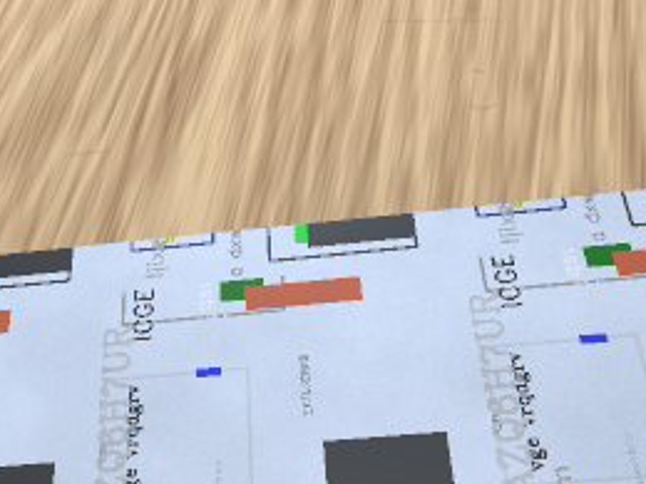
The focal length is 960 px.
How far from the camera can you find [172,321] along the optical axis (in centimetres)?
19.7

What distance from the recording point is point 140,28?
0.858 feet

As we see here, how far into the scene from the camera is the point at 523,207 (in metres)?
0.21

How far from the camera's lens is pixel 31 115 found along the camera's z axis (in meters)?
0.25

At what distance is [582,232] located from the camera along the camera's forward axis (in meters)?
0.20

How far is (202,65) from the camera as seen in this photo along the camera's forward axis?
9.92 inches

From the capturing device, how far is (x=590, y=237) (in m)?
0.20
